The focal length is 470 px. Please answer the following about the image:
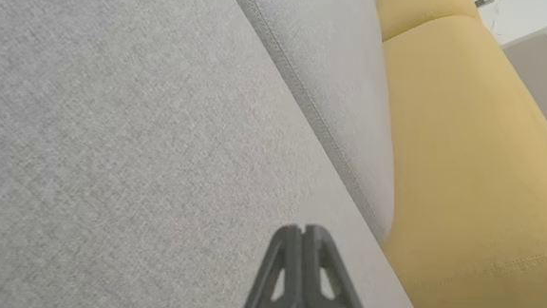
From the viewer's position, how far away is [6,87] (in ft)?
0.556

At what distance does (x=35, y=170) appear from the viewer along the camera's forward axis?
16.7cm

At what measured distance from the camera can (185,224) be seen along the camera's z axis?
22.2 cm

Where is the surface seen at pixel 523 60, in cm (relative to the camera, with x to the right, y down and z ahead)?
(92.8, -34.8, 170.3)

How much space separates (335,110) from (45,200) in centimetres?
54.5

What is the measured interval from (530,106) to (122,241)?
1090 mm

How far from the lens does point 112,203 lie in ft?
0.624

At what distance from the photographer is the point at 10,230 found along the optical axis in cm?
15.2

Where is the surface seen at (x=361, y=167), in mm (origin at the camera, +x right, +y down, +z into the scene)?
(136, 22, 716)

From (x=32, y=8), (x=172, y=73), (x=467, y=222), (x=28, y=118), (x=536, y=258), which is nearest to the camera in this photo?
(x=28, y=118)

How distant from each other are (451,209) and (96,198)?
77.1 centimetres

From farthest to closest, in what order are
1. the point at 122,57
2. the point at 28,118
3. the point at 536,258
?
the point at 536,258 > the point at 122,57 > the point at 28,118

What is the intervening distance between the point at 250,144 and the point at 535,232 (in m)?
0.617

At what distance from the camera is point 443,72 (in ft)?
4.144

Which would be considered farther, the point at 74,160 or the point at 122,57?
the point at 122,57

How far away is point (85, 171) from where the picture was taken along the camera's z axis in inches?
7.28

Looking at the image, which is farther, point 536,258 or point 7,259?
point 536,258

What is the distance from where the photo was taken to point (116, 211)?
0.190 metres

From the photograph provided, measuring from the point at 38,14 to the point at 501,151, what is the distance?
0.893 meters

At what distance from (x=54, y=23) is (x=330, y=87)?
50.6 cm

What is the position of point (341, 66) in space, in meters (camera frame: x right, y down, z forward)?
(0.105, -0.134, 0.725)

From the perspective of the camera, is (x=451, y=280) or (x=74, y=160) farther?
(x=451, y=280)

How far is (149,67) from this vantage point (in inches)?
9.59
